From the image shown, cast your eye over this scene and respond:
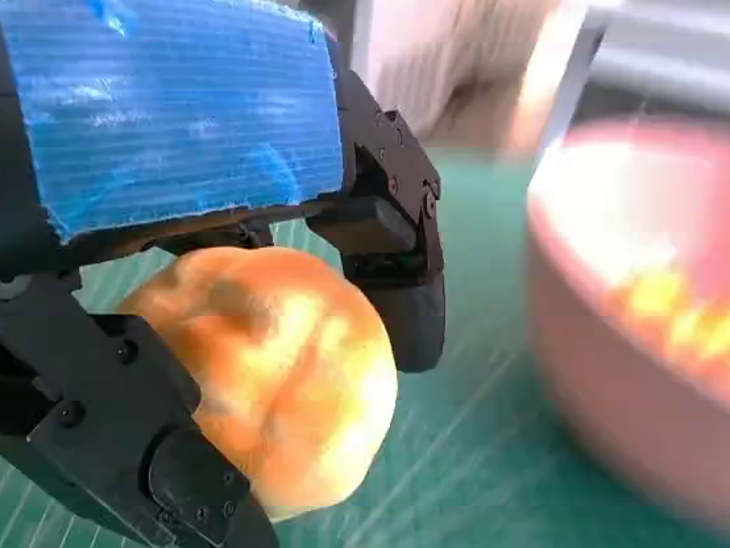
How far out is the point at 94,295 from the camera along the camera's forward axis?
0.26 m

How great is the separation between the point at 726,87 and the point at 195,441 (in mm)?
1074

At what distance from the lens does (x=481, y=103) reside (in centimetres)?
256.9

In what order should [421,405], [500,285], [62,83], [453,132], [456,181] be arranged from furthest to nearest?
[453,132] > [456,181] > [500,285] > [421,405] > [62,83]

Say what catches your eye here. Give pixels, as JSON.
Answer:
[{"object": "roll", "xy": [277, 381]}]

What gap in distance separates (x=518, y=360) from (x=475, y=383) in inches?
1.30

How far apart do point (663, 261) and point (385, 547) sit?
0.20 metres

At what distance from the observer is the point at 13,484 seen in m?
0.18

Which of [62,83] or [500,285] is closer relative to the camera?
[62,83]

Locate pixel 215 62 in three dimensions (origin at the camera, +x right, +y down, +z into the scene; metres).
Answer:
(-0.020, -0.028, 0.066)

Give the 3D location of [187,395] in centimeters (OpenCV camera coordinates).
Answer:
(-3.0, 2.1, 8.5)

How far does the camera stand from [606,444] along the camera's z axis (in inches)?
6.85

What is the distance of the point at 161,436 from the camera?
79mm

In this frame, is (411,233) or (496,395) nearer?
(411,233)

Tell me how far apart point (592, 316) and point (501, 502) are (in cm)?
9.6

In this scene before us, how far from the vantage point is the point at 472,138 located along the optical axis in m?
2.24

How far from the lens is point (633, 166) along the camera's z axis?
26.6cm

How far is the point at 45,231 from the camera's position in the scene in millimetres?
54
